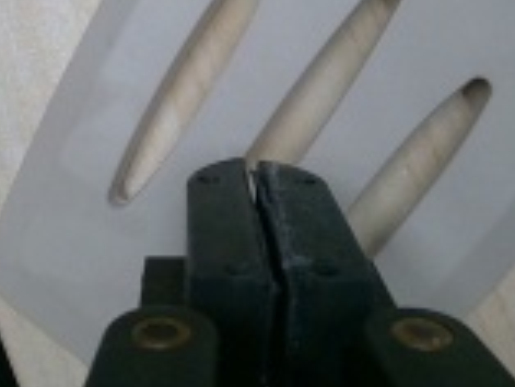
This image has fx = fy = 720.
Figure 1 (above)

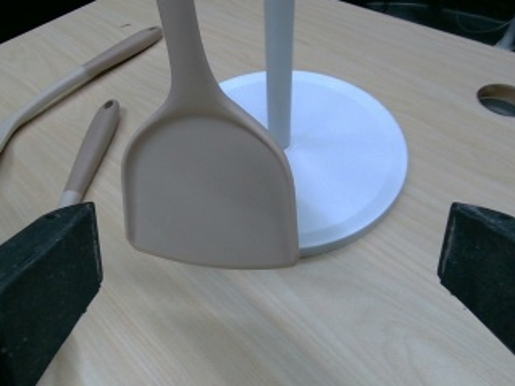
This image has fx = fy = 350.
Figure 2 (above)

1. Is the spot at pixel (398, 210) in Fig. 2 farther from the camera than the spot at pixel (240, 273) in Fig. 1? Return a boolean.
True
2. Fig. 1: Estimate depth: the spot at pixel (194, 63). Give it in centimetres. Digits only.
12
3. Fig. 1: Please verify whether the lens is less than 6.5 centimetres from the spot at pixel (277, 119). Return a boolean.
False
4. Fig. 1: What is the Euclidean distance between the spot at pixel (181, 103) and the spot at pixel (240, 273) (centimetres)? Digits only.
4
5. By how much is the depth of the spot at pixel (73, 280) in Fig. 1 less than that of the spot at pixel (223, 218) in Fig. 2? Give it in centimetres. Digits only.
7
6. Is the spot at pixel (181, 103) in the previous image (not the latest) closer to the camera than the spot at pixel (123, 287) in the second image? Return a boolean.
True
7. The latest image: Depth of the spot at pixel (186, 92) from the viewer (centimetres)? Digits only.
14
